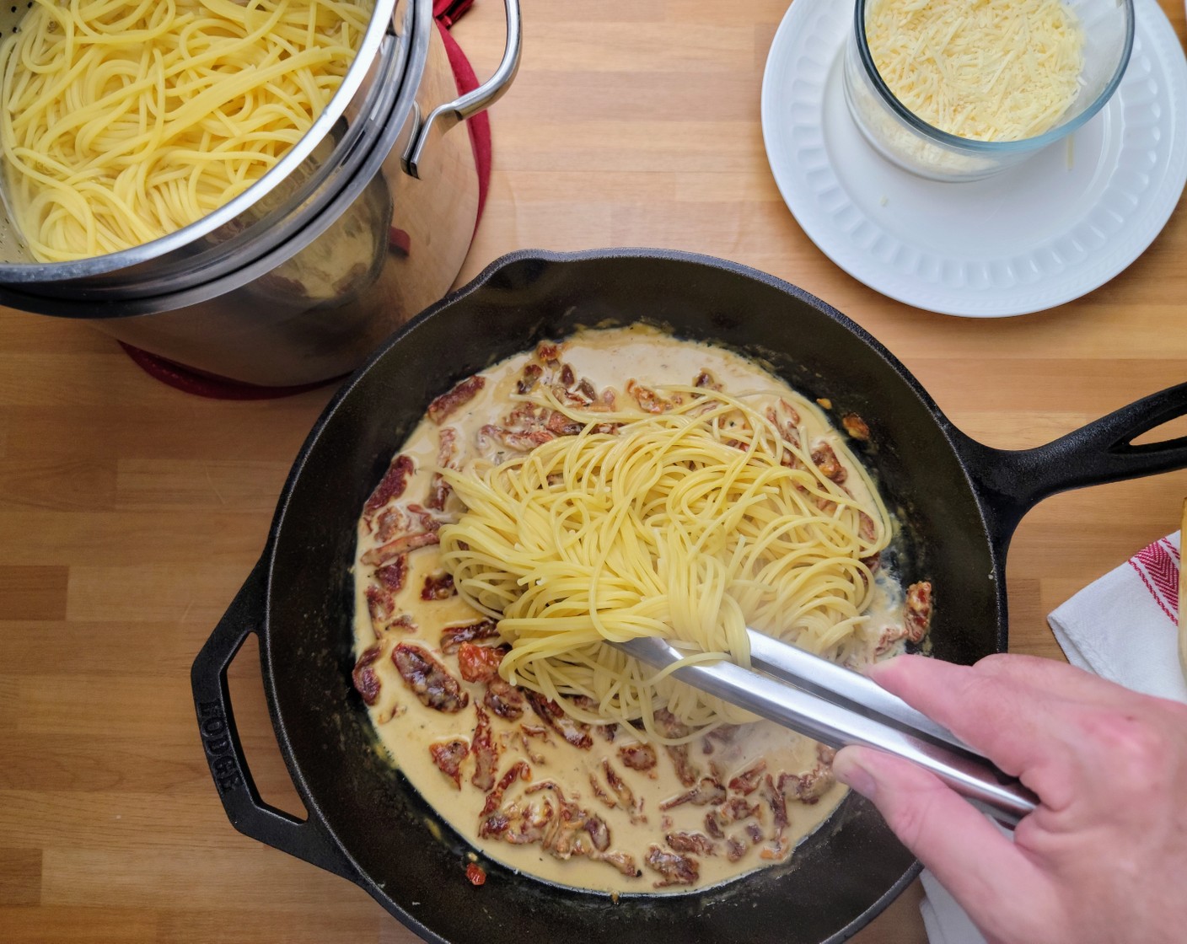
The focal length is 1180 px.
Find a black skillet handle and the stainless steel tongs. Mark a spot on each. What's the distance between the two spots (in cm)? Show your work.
Black skillet handle: pixel (233, 749), depth ≈ 49.1 cm
Stainless steel tongs: pixel (843, 715), depth ≈ 45.9 cm
Difference in the image plane ≈ 24.8 cm
Depth difference = 49.1 - 45.9 = 3.2 cm
Distance = √(difference in the image plane² + depth difference²) = √(24.8² + 3.2²) = 25.0 cm
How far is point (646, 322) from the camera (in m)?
0.587
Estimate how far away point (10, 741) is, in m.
0.581
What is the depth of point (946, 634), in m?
0.561
